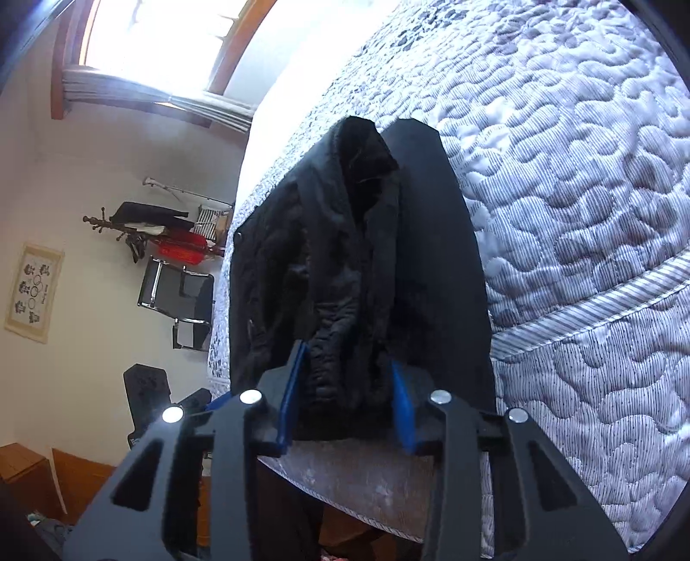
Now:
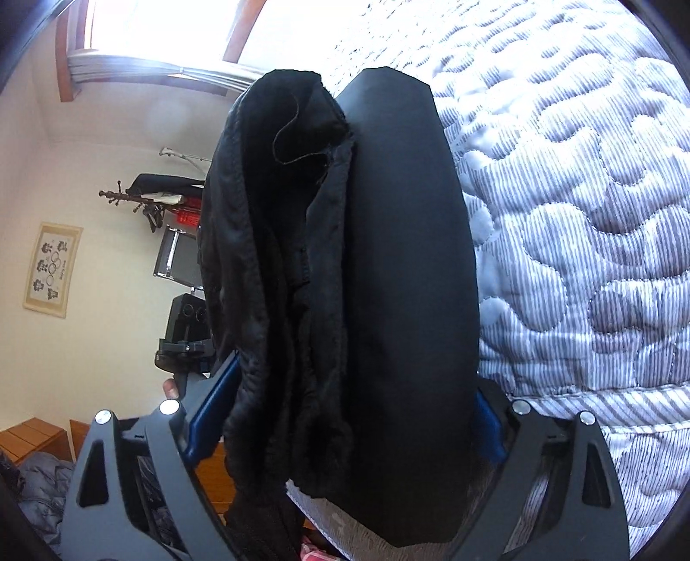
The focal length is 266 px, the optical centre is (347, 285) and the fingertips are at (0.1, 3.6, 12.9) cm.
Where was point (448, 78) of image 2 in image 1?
[451, 122]
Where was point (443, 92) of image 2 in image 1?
[448, 132]
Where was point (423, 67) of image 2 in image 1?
[430, 113]
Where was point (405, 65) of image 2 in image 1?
[414, 110]
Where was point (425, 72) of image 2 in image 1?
[432, 117]
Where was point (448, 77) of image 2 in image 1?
[451, 122]
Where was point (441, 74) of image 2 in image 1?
[445, 119]
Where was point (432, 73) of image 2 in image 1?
[438, 118]
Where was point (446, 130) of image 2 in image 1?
[451, 158]
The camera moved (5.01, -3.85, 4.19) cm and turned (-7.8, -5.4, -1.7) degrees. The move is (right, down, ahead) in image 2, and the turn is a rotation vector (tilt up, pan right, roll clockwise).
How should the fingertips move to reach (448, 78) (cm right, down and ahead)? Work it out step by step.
Same point in image 1: (451, 122)
Lens distortion: too large to triangulate
Depth ≈ 11.0 cm
Right of the camera ≈ 5.8 cm
Down from the camera ≈ -12.0 cm
From the fingertips = (right, down, depth) − fingertips = (5.8, -12.0, 11.0) − (0.1, 3.6, 12.9) = (5.7, -15.6, -1.9) cm
Between the fingers? no
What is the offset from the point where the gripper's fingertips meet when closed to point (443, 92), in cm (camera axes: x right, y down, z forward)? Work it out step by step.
Same point in image 1: (448, 132)
Lens distortion: too large to triangulate
Depth ≈ 11.4 cm
Right of the camera ≈ 5.5 cm
Down from the camera ≈ -11.0 cm
From the fingertips = (right, down, depth) − fingertips = (5.5, -11.0, 11.4) − (0.1, 3.6, 12.9) = (5.4, -14.6, -1.5) cm
Between the fingers? no
